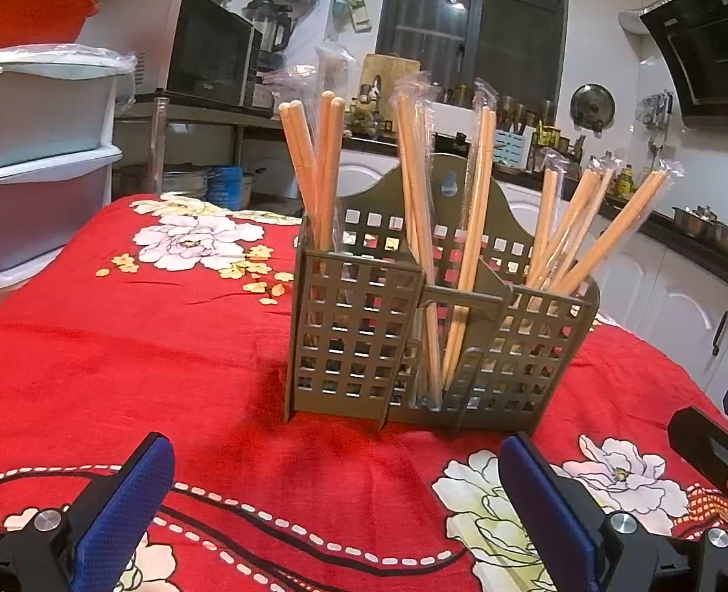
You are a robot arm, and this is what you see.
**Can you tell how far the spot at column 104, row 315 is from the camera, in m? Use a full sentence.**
Relative to the camera, the spot at column 104, row 315 sits at a depth of 0.283 m.

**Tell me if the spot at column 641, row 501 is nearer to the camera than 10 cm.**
No.

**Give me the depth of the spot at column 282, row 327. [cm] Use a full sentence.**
The estimated depth of the spot at column 282, row 327 from the camera is 32.2 cm.

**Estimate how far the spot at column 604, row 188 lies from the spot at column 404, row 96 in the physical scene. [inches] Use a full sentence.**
The vector from the spot at column 404, row 96 to the spot at column 604, row 188 has a length of 5.7 in.

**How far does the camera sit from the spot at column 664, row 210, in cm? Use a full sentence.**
From the lens, the spot at column 664, row 210 is about 158.4 cm away.

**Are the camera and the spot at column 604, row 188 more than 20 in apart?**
No.

